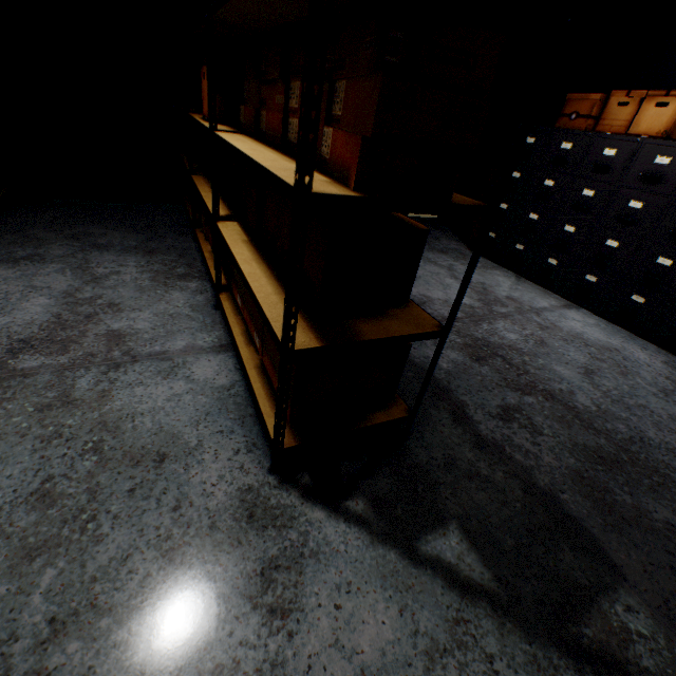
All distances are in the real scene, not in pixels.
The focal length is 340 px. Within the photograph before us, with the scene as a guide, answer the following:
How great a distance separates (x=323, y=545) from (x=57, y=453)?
95 cm

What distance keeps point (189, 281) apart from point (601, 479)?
8.27ft

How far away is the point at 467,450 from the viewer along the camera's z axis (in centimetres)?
145

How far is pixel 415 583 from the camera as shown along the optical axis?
0.99 meters

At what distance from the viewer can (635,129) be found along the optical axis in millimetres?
2682

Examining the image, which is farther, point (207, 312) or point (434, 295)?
point (434, 295)

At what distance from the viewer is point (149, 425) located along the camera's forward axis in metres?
1.30

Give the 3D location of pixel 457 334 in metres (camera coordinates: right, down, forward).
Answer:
(0.82, -0.03, 2.31)

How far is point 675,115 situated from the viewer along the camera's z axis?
2.46 m

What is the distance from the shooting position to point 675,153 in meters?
2.45

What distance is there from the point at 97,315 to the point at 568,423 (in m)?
2.54

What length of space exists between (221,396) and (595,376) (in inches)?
87.9

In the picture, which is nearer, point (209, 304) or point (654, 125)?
point (209, 304)

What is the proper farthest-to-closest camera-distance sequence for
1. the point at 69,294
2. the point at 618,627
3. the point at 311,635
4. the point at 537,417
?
1. the point at 69,294
2. the point at 537,417
3. the point at 618,627
4. the point at 311,635

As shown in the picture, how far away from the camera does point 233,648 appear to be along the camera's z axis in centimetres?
81

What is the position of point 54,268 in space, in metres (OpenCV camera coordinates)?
(-1.83, -0.45, 2.18)

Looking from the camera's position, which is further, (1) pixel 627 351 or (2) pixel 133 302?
(1) pixel 627 351

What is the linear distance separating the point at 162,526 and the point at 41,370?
3.15 feet

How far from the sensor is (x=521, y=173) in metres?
3.49

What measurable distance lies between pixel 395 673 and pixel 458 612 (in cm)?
24

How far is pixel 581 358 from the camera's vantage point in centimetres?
230

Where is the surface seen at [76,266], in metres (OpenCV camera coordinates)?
(-1.74, -0.47, 2.25)

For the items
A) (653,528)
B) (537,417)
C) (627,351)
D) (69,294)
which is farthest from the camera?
(627,351)
